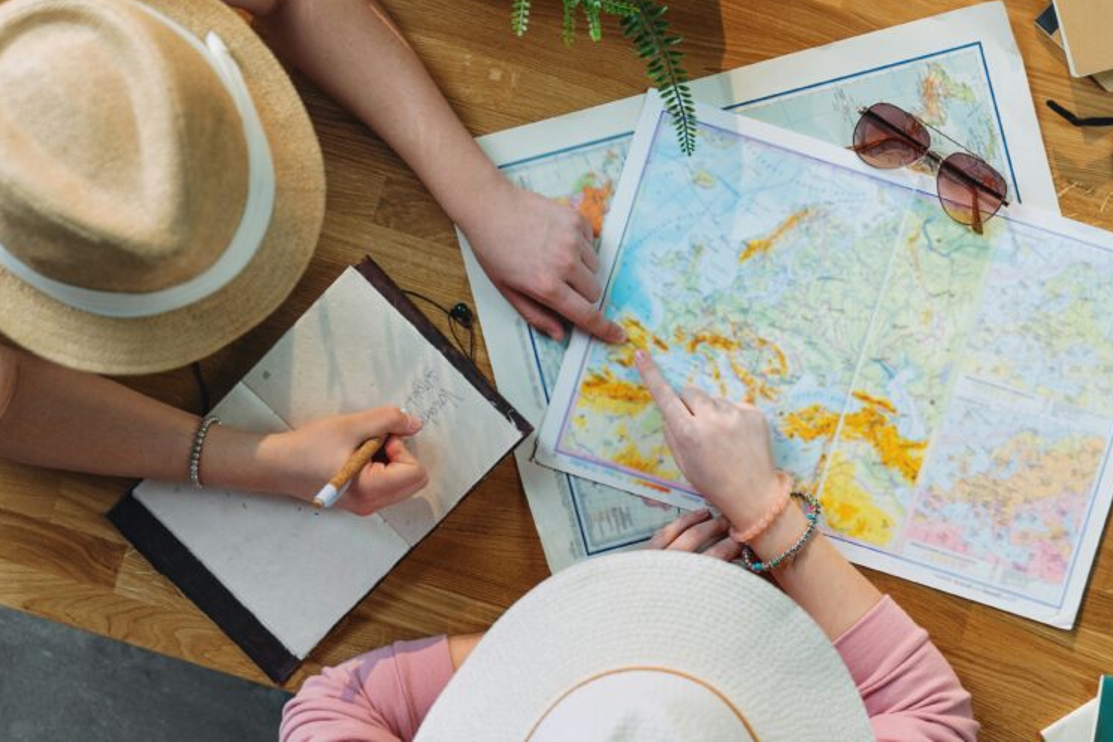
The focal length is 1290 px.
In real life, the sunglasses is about 14.7 cm long.
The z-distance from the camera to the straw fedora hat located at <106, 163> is 72.0 cm.
